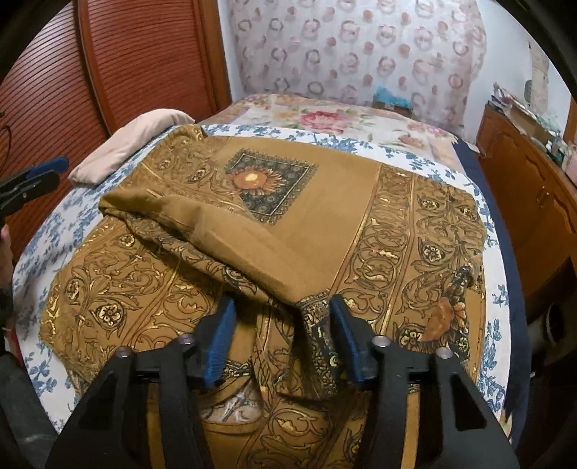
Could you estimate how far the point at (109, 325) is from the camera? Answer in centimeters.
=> The range from the camera to the point at (109, 325) is 10.3 cm.
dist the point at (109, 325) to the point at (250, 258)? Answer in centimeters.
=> The direct distance between the point at (109, 325) and the point at (250, 258) works out to 10.6 cm.
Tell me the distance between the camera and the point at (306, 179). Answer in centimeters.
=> The image puts the point at (306, 179) at a depth of 21.4 cm.
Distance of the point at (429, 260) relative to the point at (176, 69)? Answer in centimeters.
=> The point at (176, 69) and the point at (429, 260) sit about 127.2 cm from each other.
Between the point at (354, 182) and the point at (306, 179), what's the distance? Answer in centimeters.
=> The point at (354, 182) and the point at (306, 179) are 4.8 cm apart.
